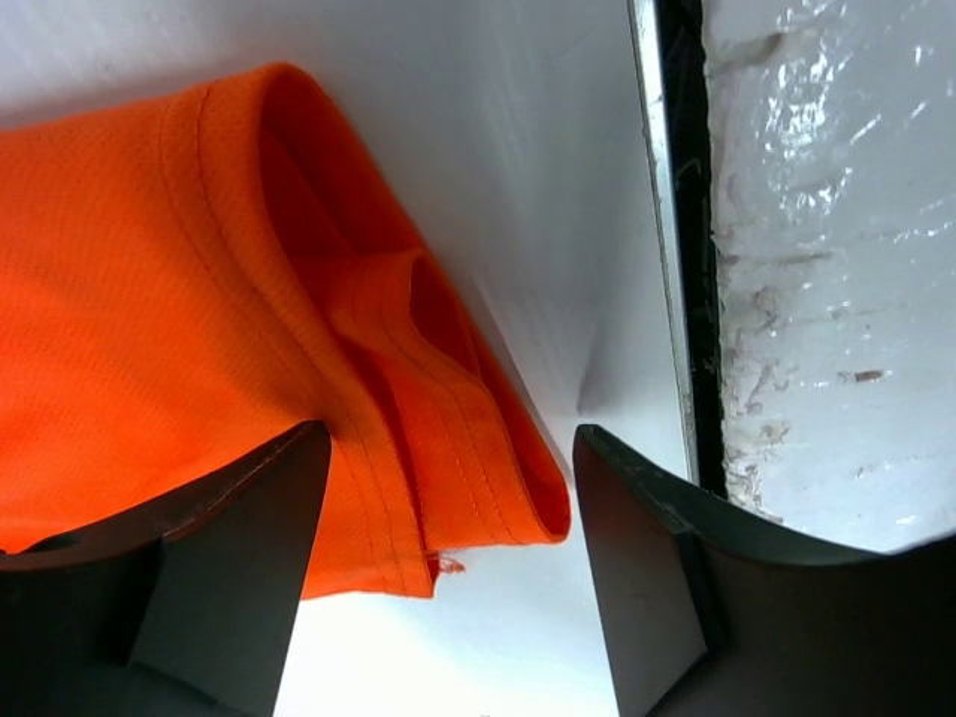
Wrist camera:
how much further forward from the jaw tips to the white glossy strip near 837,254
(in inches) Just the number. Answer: 0.4
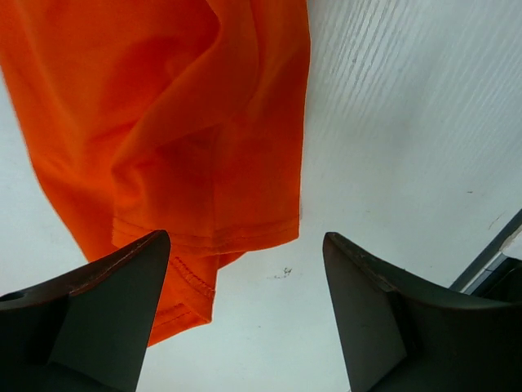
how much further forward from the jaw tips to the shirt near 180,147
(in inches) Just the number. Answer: 1.8
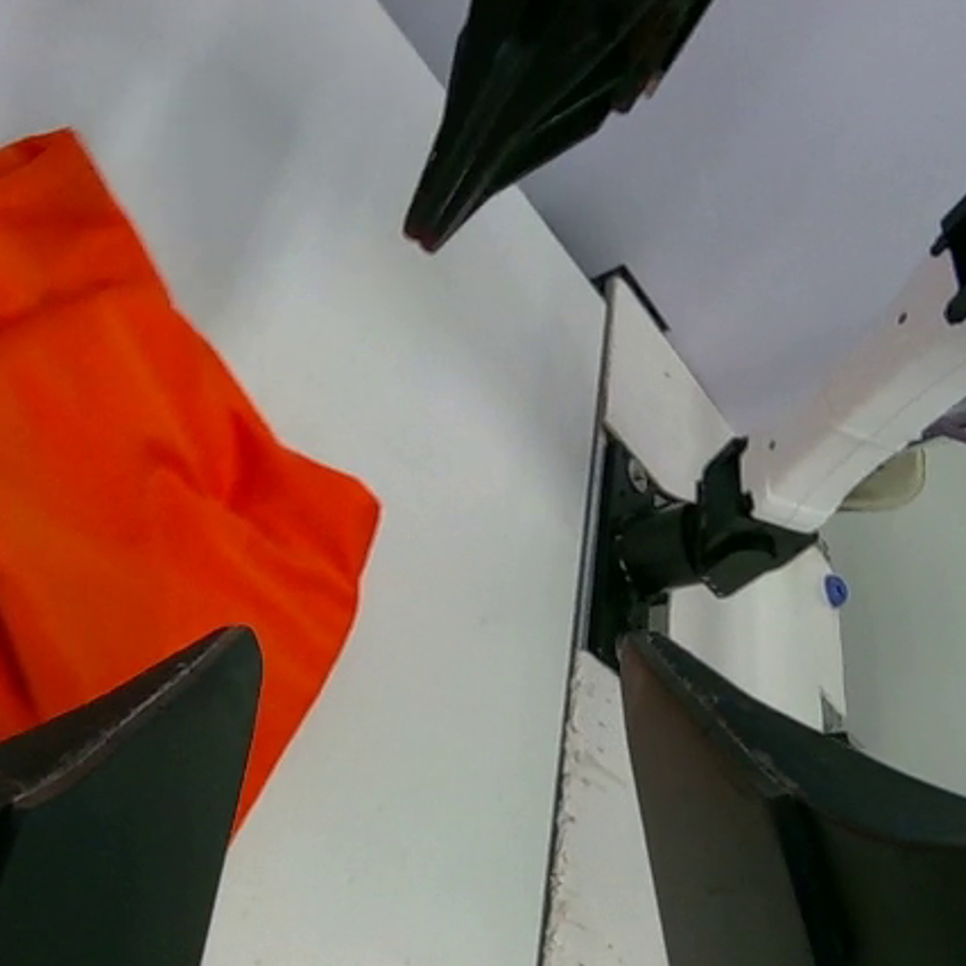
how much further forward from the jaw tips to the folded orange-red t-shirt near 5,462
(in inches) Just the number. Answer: 4.2
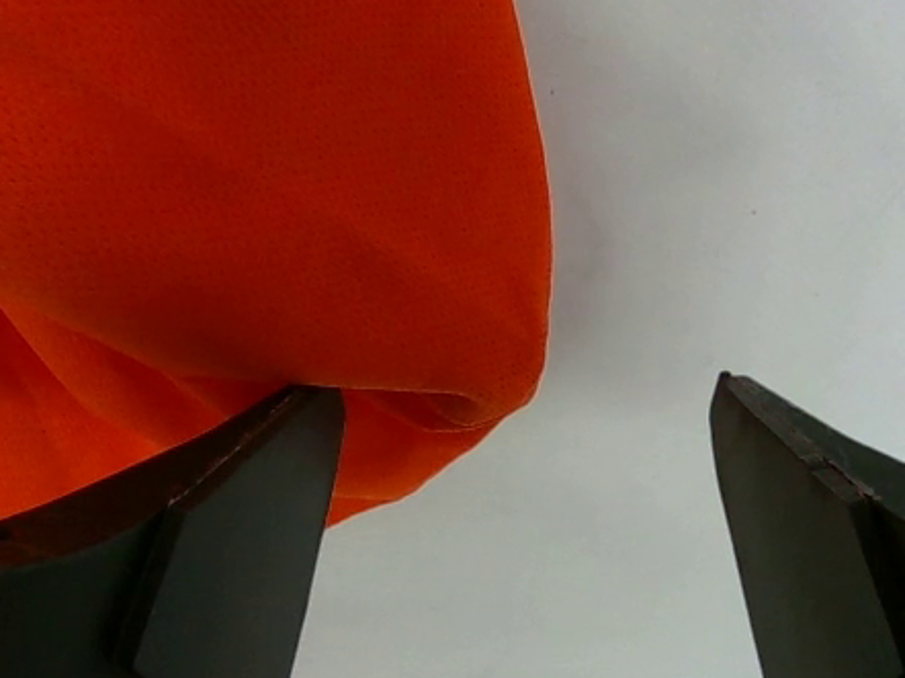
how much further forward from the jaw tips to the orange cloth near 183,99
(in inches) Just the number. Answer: 0.4
